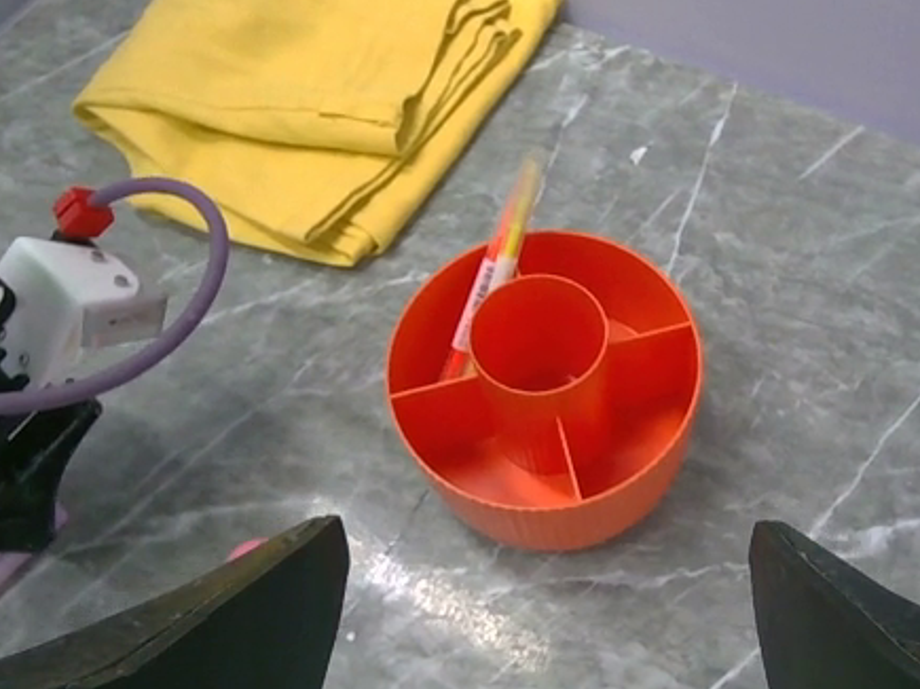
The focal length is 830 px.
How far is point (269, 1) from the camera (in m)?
0.570
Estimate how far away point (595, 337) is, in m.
0.386
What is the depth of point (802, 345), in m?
0.494
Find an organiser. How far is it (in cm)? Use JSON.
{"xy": [553, 444], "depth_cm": 39.8}
